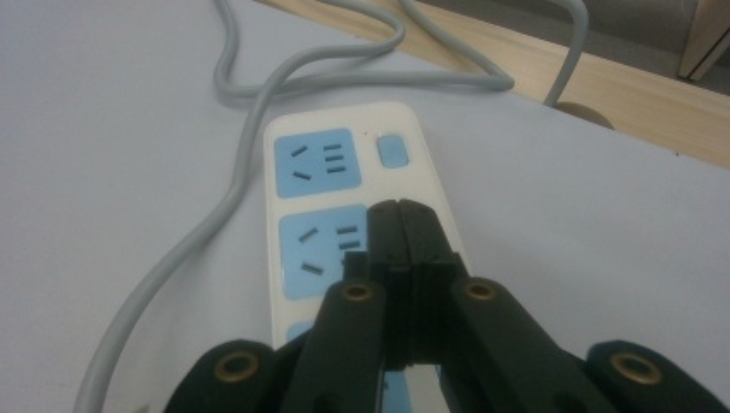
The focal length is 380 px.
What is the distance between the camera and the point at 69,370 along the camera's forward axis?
0.144 metres

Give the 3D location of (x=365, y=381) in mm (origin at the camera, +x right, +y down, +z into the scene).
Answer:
(0, 24, 51)

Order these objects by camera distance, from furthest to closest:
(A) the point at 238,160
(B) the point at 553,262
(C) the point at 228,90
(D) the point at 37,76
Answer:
(D) the point at 37,76 > (C) the point at 228,90 > (A) the point at 238,160 > (B) the point at 553,262

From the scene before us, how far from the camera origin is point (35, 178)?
19.6 centimetres

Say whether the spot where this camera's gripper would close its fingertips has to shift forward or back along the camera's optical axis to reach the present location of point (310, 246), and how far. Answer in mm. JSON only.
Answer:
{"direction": "forward", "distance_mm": 24}

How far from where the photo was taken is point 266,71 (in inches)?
9.41

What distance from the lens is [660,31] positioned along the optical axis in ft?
4.657

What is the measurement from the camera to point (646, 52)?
135.2 centimetres

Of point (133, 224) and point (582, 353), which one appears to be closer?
point (582, 353)

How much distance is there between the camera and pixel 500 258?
0.166m

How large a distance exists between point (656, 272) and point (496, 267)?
0.069 meters

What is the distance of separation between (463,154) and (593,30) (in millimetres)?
1618

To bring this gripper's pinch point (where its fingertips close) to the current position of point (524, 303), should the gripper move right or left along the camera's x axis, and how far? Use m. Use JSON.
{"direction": "right", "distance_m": 0.057}

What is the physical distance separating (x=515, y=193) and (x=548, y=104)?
0.087 meters

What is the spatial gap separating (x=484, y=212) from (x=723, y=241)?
10.7 centimetres

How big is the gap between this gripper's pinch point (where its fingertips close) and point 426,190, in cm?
4.4

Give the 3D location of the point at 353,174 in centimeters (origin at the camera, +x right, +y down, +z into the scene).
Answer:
(-0.4, -1.3, 15.5)

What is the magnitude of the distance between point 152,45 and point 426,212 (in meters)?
0.250

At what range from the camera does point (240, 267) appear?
6.50 inches

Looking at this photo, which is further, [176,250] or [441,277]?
[176,250]

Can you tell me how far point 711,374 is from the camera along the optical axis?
0.139 meters

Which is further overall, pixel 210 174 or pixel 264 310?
pixel 210 174

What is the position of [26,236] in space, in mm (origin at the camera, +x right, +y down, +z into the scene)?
(-161, 15, 177)

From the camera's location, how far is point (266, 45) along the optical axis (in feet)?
0.835

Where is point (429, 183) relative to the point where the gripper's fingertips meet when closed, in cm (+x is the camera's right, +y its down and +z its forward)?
(1.8, -1.6, 4.1)

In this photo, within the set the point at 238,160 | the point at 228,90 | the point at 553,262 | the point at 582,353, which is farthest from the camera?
the point at 228,90

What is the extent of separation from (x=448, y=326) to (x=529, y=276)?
0.341 feet
